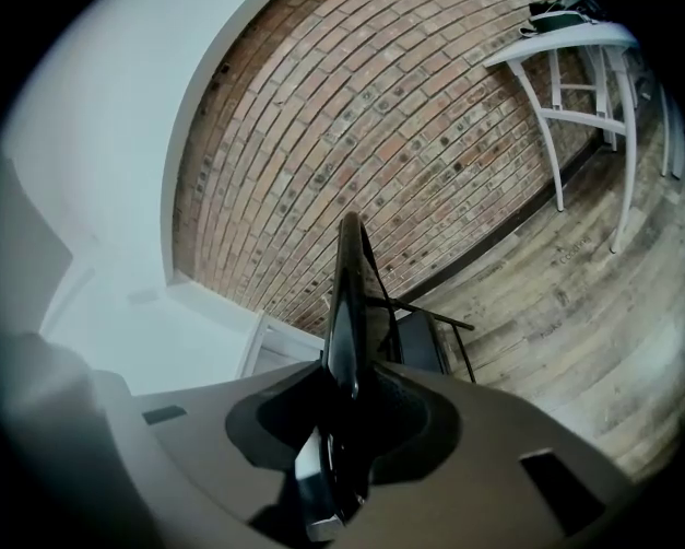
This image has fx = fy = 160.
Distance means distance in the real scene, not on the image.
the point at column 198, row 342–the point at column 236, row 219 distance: 0.805 meters
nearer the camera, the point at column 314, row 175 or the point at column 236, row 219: the point at column 314, row 175
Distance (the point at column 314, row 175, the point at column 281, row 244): 0.348 meters
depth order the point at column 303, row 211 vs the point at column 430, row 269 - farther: the point at column 430, row 269
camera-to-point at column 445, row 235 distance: 0.671 meters
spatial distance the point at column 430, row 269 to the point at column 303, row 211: 0.689 meters
